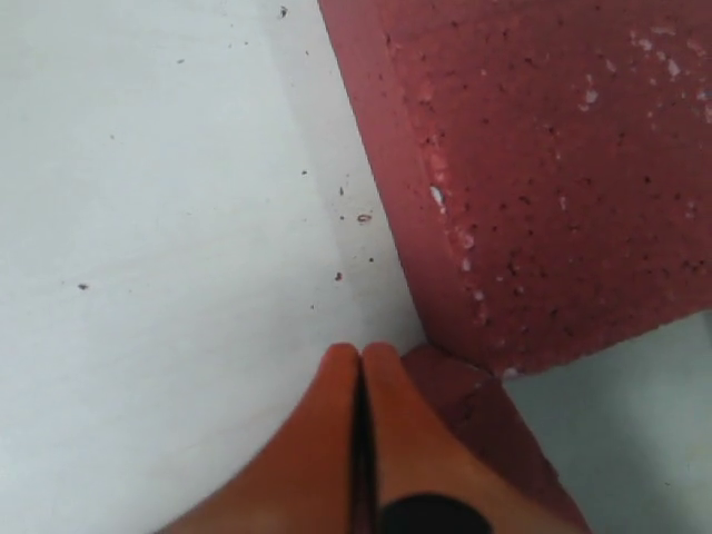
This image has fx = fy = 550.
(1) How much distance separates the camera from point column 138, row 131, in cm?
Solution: 15.7
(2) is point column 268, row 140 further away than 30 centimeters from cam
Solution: nope
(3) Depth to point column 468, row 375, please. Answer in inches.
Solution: 5.2
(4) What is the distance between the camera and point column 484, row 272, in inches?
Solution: 4.9
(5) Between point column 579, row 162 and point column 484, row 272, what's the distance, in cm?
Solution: 3.4
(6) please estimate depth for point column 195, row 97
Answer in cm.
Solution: 16.1
